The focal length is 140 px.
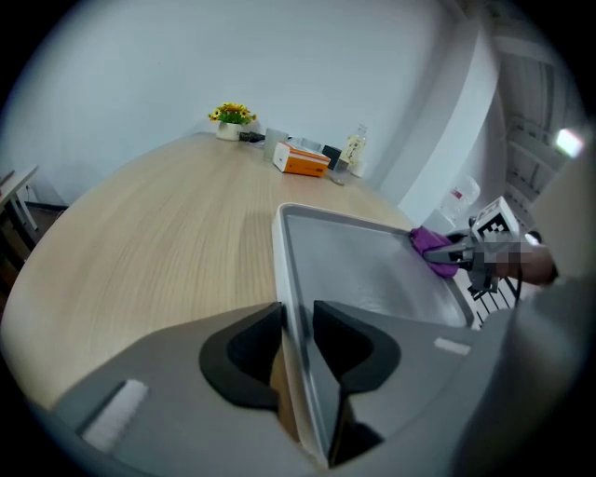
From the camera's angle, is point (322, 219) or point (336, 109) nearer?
point (322, 219)

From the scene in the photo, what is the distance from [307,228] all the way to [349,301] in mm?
97

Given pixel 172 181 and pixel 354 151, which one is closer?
pixel 172 181

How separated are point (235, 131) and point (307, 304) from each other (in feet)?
2.37

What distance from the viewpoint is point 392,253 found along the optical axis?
206 millimetres

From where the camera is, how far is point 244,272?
132 mm

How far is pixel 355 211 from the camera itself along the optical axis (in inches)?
13.65

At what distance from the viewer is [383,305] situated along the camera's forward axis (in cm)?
13.9

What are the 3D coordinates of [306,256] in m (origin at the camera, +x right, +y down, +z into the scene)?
(0.009, 0.021, 0.148)

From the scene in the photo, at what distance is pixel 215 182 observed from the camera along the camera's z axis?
0.24m

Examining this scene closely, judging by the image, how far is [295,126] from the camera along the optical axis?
0.67 m

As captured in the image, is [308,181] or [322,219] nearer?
[322,219]

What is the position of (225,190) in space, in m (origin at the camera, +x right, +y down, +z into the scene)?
(-0.128, -0.082, 0.226)

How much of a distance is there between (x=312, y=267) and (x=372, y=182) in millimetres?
1153

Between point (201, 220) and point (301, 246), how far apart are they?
0.13 m

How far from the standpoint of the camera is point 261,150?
20.24 inches

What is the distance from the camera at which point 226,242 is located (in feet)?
0.49

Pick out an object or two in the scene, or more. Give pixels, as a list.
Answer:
- cloth (432, 245)
